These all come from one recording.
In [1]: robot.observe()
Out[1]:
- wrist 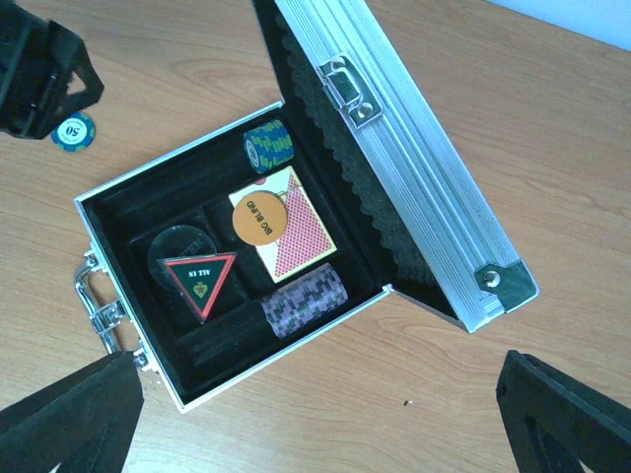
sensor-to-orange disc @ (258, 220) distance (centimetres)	34.7
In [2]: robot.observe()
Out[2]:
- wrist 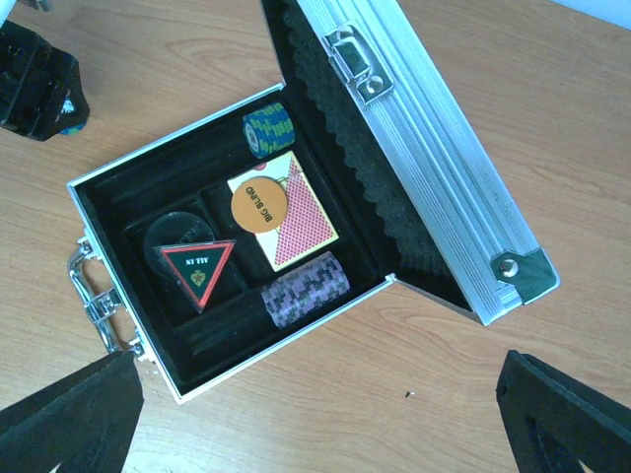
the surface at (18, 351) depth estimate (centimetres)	32.8
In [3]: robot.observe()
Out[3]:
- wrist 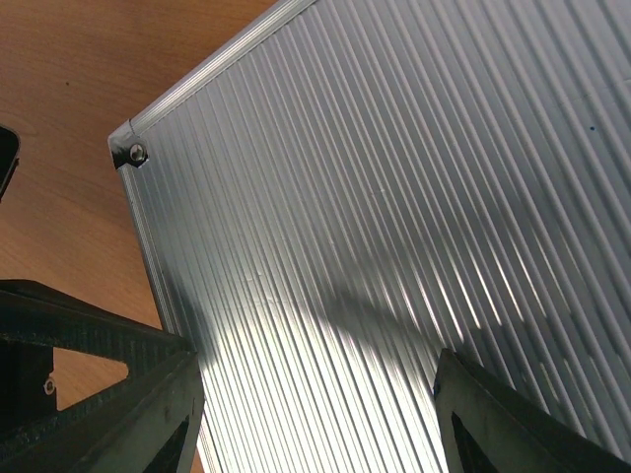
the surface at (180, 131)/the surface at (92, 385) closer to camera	surface at (180, 131)
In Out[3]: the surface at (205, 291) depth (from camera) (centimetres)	13.3
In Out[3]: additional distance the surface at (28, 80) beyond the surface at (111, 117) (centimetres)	4.3
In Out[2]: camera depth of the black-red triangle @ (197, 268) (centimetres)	33.5
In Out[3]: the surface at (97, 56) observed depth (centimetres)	25.0
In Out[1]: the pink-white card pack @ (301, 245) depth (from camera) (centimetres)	35.1
